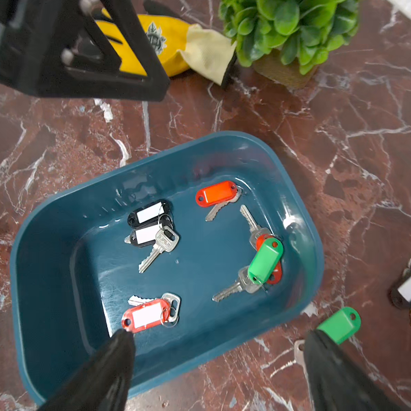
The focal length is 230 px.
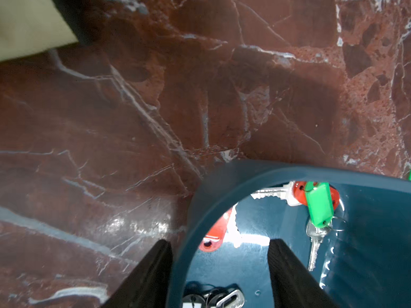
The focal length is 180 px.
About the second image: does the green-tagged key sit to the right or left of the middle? Right
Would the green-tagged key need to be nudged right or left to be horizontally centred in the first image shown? Left
